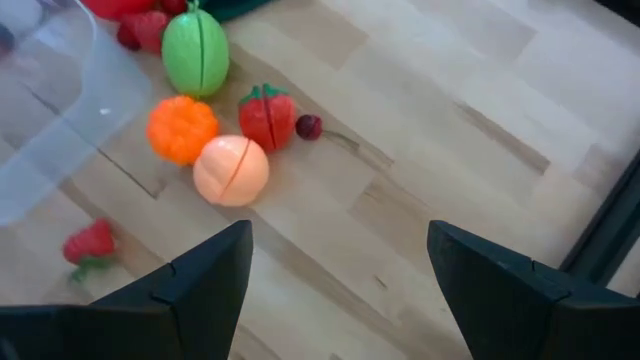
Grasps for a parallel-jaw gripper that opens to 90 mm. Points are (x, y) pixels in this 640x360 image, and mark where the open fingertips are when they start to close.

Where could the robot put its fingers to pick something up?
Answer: [[211, 217], [260, 133]]

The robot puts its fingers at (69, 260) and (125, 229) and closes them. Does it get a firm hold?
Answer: Yes

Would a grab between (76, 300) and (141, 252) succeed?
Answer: No

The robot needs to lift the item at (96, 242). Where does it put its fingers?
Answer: [[81, 199], [110, 298]]

